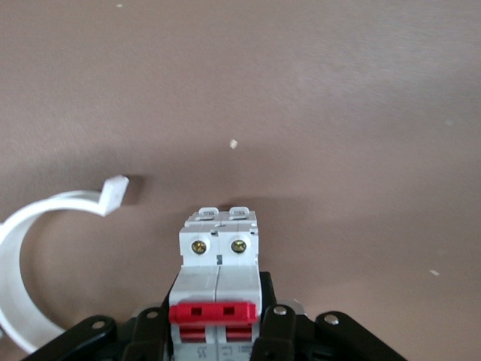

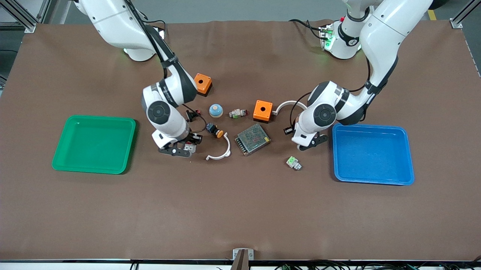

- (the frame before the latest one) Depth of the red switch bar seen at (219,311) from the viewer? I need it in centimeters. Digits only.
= 10.6
